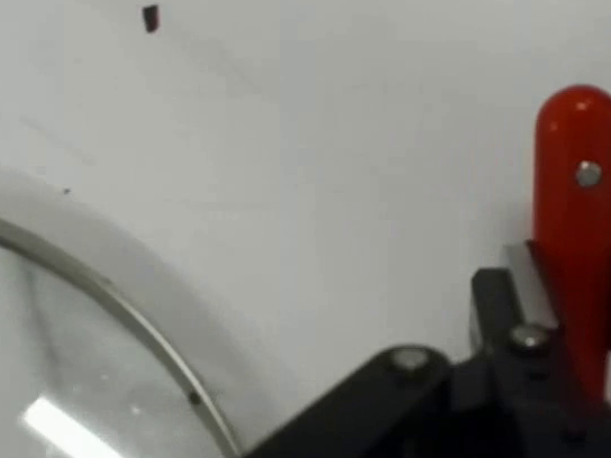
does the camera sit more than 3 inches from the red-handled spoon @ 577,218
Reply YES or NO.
YES

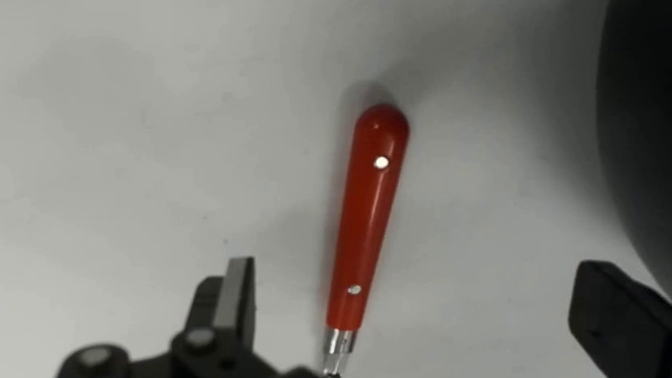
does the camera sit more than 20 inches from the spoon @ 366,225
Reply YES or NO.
NO

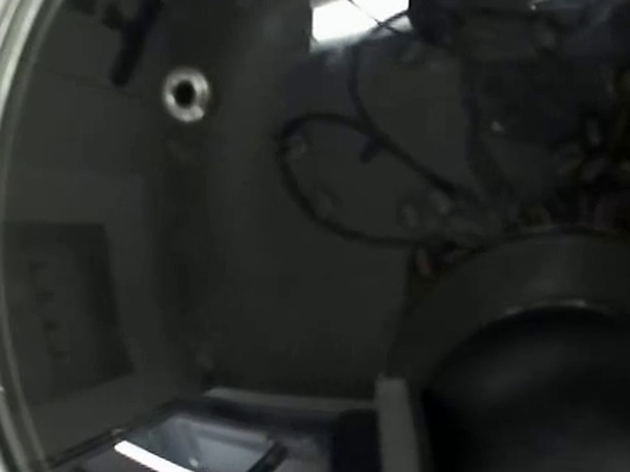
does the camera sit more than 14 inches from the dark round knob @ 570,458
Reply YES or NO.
NO

